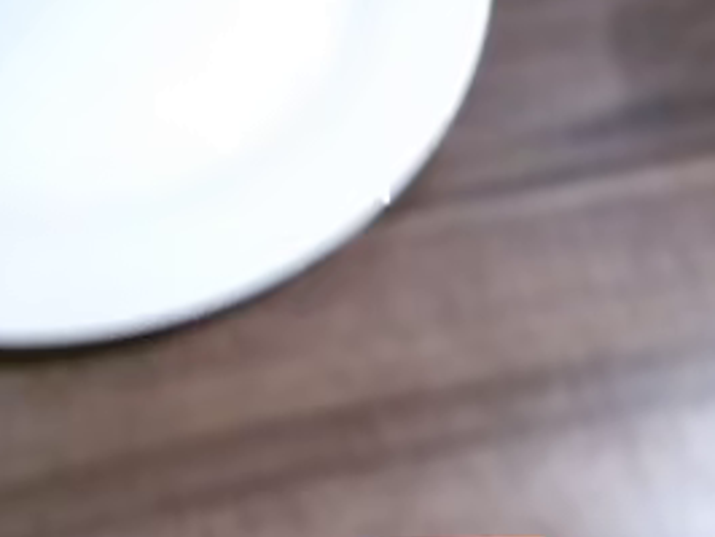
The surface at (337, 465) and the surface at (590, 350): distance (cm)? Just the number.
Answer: 6
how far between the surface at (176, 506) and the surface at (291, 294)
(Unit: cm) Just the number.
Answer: 5
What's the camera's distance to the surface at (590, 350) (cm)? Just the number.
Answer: 19
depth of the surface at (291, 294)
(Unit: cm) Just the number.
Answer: 20
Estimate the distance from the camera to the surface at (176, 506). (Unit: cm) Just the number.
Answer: 18
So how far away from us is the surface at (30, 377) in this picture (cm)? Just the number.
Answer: 19
